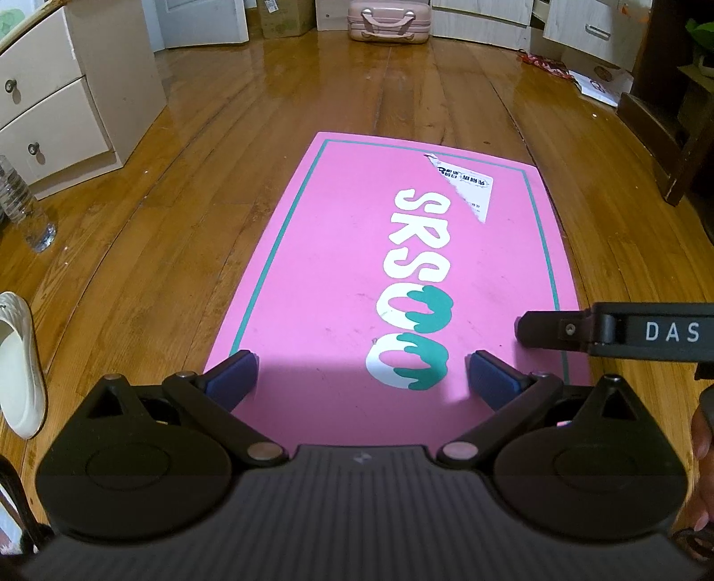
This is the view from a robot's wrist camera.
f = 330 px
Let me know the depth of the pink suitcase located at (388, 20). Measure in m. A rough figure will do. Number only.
0.81

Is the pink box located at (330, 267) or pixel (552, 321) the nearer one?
pixel (552, 321)

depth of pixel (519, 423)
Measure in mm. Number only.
67

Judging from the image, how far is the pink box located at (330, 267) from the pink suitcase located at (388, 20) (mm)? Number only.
1023

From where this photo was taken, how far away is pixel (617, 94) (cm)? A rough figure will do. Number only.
80

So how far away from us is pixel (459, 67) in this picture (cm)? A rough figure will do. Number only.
75

